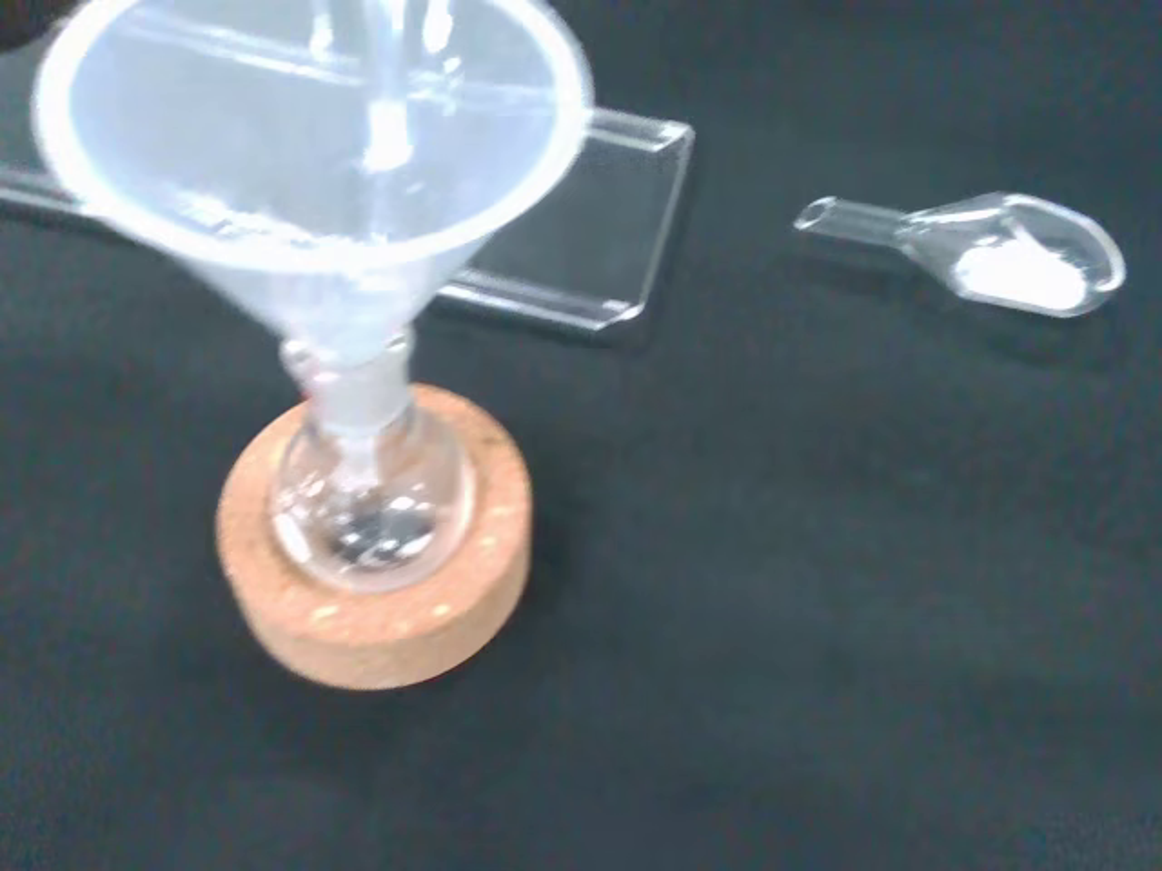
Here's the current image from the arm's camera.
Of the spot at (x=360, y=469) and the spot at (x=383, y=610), the spot at (x=383, y=610) is lower.
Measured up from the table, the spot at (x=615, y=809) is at 0.0 inches.
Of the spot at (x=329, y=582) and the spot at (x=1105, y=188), the spot at (x=1105, y=188) is lower.
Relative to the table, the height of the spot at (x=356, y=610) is 1.1 inches.
